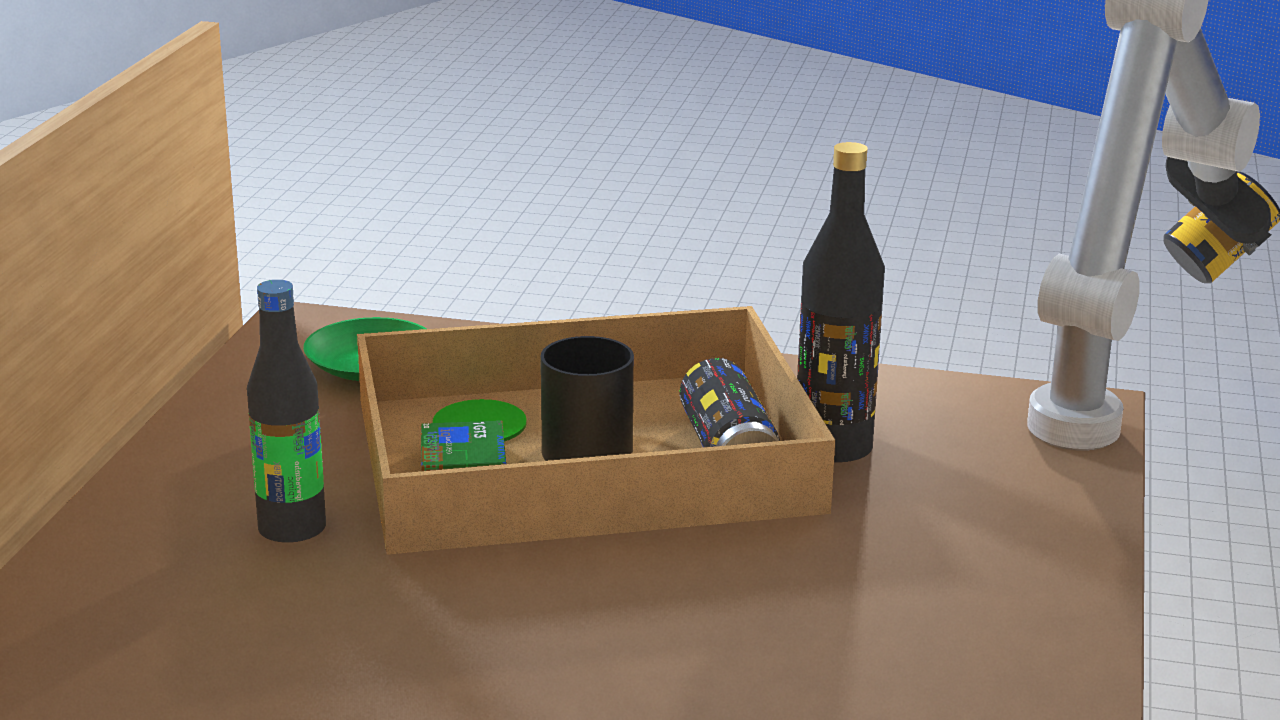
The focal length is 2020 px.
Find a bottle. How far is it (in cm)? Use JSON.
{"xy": [843, 312], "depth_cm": 184.5}
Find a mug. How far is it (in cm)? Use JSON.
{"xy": [586, 398], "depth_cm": 184.7}
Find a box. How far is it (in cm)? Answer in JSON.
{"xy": [462, 445], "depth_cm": 187.0}
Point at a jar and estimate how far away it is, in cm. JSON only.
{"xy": [724, 405], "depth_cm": 186.7}
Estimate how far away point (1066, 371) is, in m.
1.927
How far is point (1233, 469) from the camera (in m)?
3.233
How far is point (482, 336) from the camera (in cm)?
200.4
